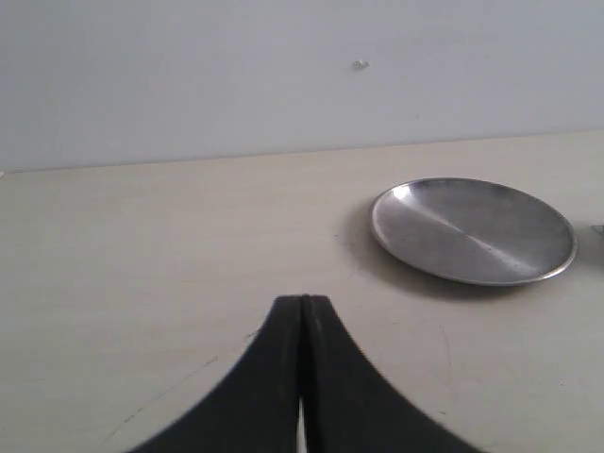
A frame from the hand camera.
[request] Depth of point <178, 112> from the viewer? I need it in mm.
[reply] 644 mm.
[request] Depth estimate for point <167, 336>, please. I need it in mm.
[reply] 387 mm.
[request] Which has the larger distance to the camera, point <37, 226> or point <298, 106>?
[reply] Point <298, 106>.
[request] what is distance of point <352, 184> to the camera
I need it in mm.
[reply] 608 mm.
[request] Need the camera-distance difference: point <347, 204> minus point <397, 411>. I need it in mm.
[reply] 496 mm.
